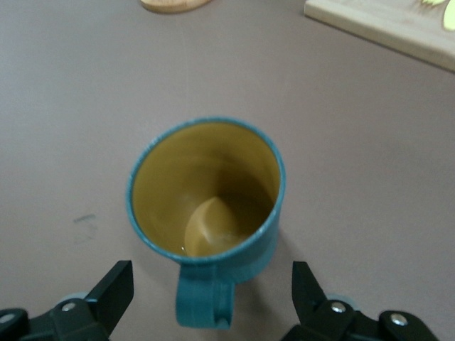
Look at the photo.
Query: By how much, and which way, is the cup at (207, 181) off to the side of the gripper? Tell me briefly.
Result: Looks like 0.6 cm left.
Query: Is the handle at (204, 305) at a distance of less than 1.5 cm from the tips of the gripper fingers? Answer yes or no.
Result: No.
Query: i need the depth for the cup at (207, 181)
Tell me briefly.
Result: 20.5 cm, roughly.
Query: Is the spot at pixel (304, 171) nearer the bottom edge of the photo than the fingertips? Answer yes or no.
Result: No.
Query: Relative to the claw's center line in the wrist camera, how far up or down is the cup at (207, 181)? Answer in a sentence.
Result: Go 5.3 cm up.
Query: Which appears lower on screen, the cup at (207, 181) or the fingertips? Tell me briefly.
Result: The fingertips are lower in the picture.
